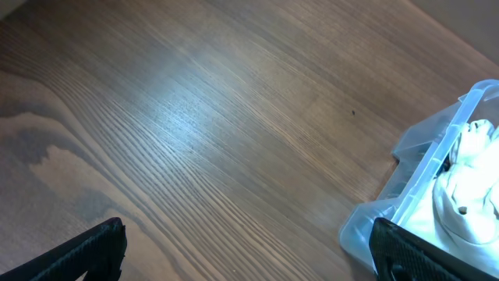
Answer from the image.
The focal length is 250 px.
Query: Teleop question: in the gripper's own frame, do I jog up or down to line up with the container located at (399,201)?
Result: The gripper should go down.
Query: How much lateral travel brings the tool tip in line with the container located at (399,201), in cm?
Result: Best guess: 17 cm to the right.
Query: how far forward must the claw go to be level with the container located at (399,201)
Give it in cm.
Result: The container located at (399,201) is 16 cm ahead.
